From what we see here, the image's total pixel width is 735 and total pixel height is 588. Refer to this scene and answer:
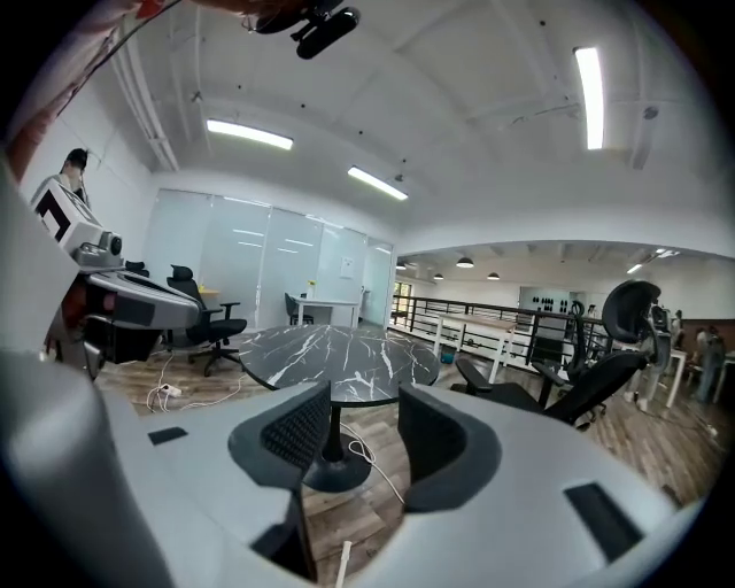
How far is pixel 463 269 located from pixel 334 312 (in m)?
3.58

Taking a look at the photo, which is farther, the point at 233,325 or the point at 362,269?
the point at 362,269

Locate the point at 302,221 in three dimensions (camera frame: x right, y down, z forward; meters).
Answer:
(-1.227, -1.468, 2.998)

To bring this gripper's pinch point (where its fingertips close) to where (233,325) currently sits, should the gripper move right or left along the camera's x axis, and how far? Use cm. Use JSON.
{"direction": "left", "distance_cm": 131.9}

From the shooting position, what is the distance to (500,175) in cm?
232.1

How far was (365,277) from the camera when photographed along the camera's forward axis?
4.48 m

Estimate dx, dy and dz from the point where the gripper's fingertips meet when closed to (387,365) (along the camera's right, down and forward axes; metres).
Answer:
(0.071, 0.164, 0.436)

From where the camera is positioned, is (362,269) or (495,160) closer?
(495,160)

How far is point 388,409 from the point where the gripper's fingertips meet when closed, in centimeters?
144.0

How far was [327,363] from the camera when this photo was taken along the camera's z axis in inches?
19.94

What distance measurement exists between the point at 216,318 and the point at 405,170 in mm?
4365

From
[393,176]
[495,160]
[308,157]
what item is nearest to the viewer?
[495,160]

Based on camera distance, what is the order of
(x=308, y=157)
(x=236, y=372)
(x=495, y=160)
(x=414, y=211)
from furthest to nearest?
(x=414, y=211) → (x=308, y=157) → (x=495, y=160) → (x=236, y=372)

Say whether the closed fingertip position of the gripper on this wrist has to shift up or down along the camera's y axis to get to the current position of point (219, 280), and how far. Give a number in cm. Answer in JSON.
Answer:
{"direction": "up", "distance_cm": 35.0}

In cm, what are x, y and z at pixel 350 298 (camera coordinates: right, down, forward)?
(-37.3, -2.1, 378.8)

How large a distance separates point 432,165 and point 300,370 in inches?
150.77

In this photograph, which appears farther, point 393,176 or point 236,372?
point 393,176

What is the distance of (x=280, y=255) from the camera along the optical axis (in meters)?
2.85

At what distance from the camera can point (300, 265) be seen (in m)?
3.08

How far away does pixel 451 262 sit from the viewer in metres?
4.56

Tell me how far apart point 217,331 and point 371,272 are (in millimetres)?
3640

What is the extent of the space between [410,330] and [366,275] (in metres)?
1.77

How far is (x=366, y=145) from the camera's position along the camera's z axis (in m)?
2.41

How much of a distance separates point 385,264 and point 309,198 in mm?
2389

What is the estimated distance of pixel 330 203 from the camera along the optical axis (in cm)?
325.1

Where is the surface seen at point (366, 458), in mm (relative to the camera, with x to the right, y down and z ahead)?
(-5, 868, 746)

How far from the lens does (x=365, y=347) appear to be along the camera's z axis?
28.41 inches
